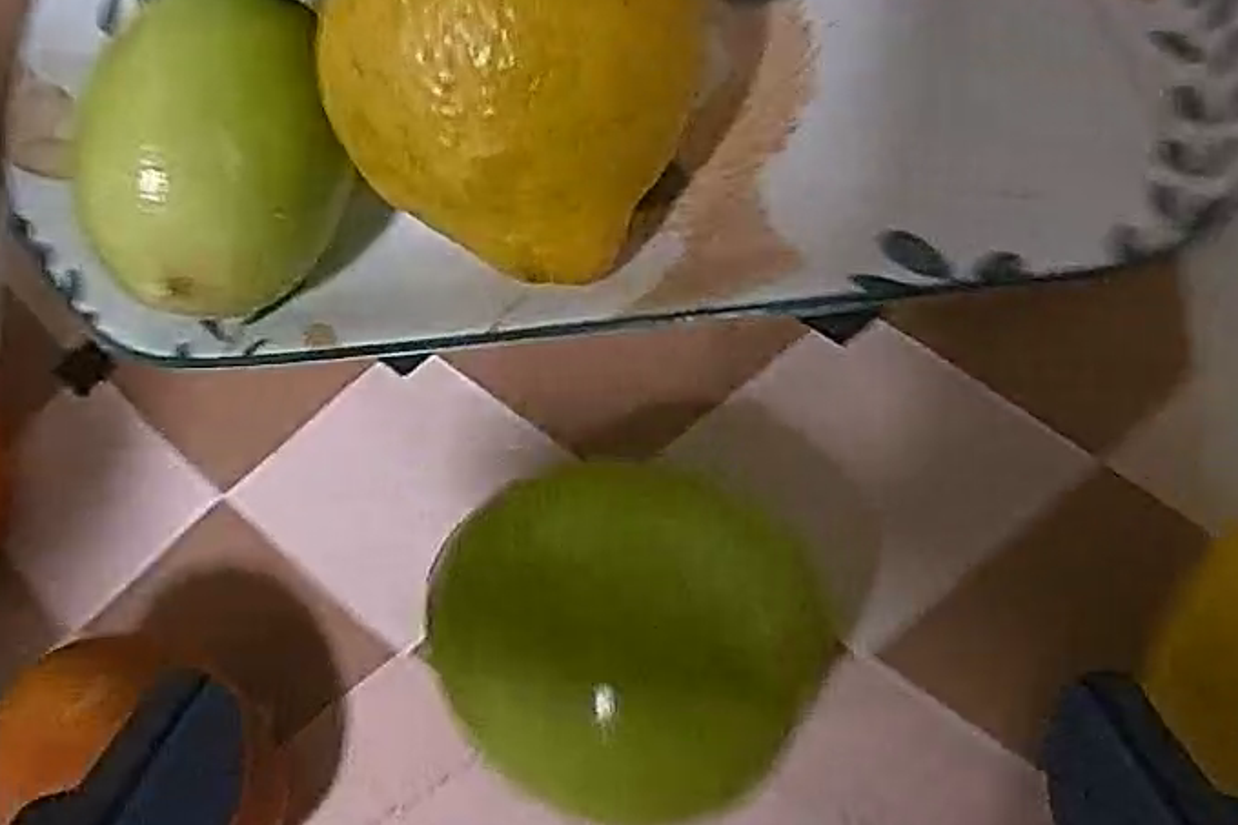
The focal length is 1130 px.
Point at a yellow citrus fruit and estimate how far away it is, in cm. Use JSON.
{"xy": [514, 22], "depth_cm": 15.0}
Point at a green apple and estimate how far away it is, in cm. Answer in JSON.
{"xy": [625, 621], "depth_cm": 14.3}
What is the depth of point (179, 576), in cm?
21.6
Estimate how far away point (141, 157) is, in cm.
16.9
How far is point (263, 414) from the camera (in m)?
0.219
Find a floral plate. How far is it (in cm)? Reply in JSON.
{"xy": [1029, 62], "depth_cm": 18.5}
